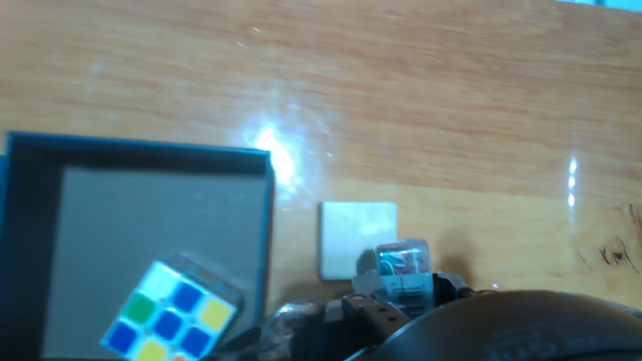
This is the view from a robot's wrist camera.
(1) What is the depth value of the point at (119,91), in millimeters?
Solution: 331
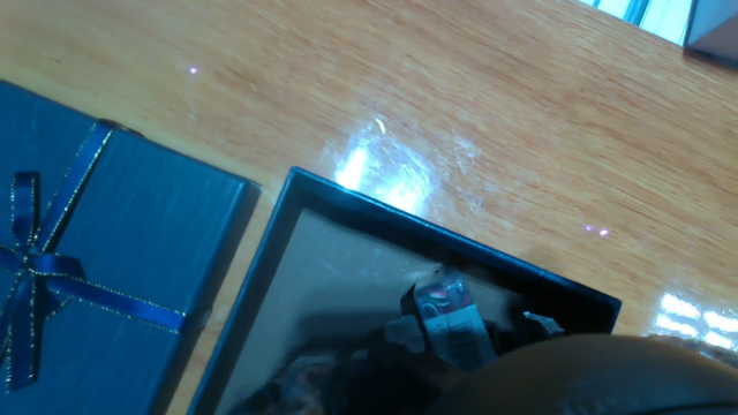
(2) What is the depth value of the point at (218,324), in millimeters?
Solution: 275
